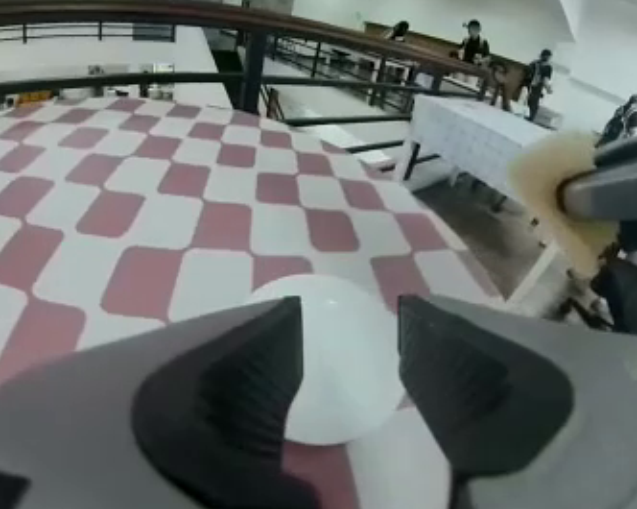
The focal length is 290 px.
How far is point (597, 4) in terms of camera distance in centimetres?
233.1

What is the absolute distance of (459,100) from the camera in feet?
4.920

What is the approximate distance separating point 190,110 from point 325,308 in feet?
1.756

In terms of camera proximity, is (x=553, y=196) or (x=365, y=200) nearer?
(x=553, y=196)

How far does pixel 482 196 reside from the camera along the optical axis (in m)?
2.209

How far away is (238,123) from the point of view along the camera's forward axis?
0.559 meters

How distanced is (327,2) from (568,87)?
5373 mm

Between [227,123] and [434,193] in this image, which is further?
[434,193]

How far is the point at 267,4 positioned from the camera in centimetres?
459.2

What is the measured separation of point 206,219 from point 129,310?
13.9cm

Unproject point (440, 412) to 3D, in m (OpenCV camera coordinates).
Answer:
(0.041, 0.059, 0.100)

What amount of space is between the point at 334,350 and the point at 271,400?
15.4 cm

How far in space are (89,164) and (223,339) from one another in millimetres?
434

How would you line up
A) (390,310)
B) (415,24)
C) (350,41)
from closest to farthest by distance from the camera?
(390,310) < (350,41) < (415,24)

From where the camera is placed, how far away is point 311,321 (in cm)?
27.8

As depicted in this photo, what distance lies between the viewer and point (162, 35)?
4.196 m

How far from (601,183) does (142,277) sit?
36.6 cm

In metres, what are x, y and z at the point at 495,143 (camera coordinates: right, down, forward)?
(0.769, -0.441, 1.041)

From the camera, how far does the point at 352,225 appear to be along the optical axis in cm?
39.2

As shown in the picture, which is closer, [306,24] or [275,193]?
[275,193]

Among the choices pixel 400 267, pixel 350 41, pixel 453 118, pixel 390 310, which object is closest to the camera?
pixel 390 310

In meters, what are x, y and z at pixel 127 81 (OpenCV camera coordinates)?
(-0.570, -0.450, 0.658)

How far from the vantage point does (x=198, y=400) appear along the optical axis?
0.240 feet
